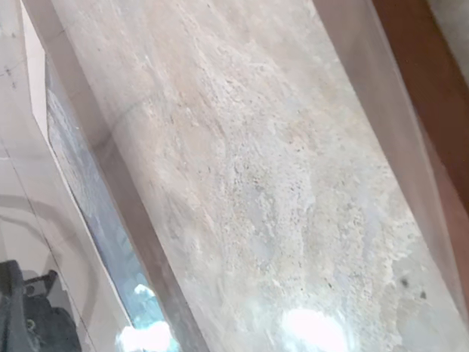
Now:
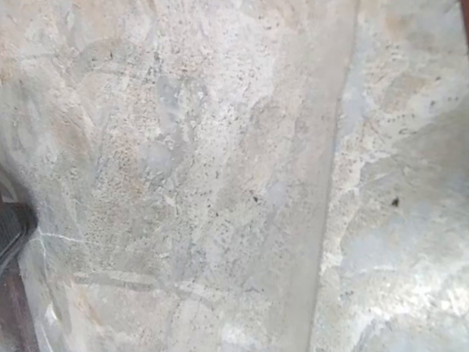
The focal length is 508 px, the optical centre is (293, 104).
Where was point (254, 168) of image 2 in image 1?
[322, 261]
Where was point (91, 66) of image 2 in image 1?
[199, 177]
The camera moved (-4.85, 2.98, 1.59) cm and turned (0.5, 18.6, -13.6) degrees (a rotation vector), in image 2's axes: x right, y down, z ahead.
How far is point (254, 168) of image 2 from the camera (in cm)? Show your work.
Match in image 1: (322, 261)
Lens distortion: small, but non-square pixels can throw off triangulation
Estimated depth ~ 16.0 cm
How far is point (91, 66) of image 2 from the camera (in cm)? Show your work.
Match in image 1: (199, 177)
Lens distortion: small, but non-square pixels can throw off triangulation
Estimated depth ~ 21.2 cm
